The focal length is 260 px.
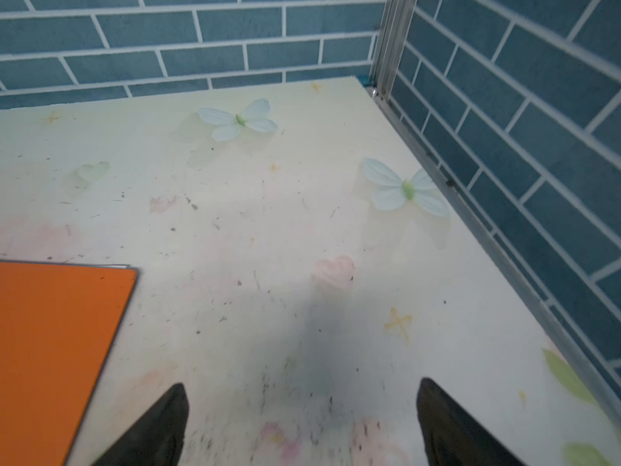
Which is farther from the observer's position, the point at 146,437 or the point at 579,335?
the point at 579,335

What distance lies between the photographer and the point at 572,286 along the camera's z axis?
284mm

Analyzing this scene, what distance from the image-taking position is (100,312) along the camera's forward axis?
0.199m

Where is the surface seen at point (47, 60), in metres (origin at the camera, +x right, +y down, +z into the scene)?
(-0.363, -0.222, 0.349)

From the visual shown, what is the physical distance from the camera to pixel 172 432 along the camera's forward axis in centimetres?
8.2

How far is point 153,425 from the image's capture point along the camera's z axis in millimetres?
74

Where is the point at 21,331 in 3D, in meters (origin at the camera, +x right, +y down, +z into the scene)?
(-0.224, 0.071, 0.187)

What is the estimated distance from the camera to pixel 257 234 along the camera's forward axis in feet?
0.852

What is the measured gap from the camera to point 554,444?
17.9cm

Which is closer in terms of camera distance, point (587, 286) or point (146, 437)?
point (146, 437)

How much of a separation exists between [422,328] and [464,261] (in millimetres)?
85

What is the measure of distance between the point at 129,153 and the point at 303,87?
275 millimetres

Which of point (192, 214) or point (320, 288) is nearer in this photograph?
point (320, 288)

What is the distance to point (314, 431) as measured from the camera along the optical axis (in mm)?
170

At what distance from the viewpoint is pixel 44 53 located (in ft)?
1.125

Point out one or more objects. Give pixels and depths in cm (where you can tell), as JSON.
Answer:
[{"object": "folder", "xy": [12, 351], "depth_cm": 17.9}, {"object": "metal frame rail", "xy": [484, 226]}]

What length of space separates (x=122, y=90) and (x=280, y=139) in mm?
271

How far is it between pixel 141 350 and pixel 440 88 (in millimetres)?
494
